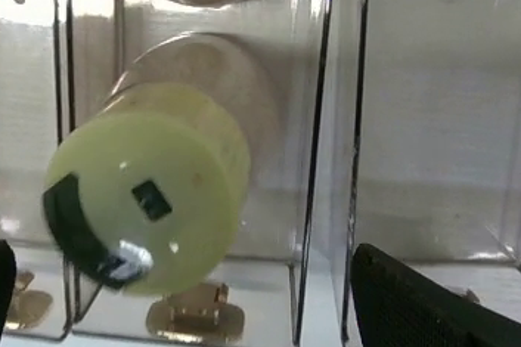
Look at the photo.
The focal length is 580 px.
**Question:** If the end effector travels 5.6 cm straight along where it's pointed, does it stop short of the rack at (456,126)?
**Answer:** Yes.

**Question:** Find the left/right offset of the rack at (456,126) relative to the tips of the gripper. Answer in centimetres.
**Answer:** Just about 10.4 cm right.

